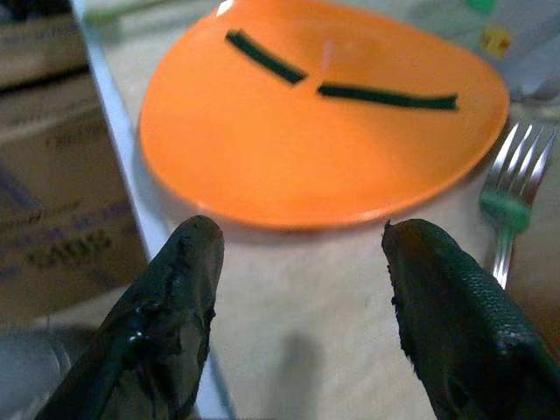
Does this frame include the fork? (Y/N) Y
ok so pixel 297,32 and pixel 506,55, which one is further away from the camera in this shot pixel 297,32
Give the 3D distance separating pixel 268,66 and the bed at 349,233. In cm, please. not visible
